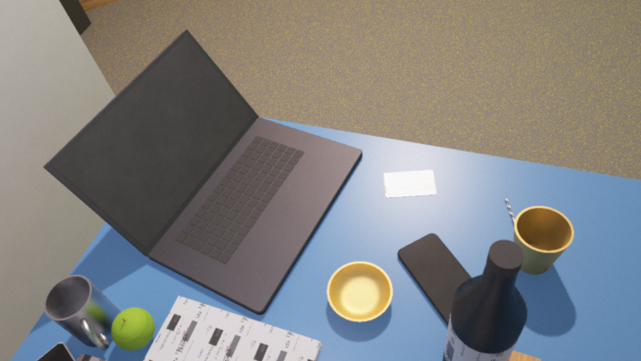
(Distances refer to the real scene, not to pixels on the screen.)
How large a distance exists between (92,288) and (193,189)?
26.4cm

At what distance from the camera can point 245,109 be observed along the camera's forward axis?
3.331ft

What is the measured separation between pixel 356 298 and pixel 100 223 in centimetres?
75.4

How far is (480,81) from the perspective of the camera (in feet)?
7.625

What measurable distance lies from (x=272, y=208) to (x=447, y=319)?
1.122ft

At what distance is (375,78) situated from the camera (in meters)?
2.429

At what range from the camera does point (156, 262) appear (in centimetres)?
86.2

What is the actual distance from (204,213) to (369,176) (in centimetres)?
30.3

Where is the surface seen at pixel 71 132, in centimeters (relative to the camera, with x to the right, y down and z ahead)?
(-54.4, -10.6, 109.1)

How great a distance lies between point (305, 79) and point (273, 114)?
0.271 metres

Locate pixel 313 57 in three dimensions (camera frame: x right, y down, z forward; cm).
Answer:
(-3.9, -62.5, 258.5)

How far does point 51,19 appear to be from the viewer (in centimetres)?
98.9

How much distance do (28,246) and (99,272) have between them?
0.287 m

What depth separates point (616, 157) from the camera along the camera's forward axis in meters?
1.977

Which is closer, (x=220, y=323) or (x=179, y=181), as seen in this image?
(x=220, y=323)

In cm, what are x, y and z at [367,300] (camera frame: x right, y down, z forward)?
(7.1, 18.2, 77.2)

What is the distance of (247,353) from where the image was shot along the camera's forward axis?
736 mm

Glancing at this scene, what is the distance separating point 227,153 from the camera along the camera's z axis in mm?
983

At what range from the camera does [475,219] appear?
2.756 feet
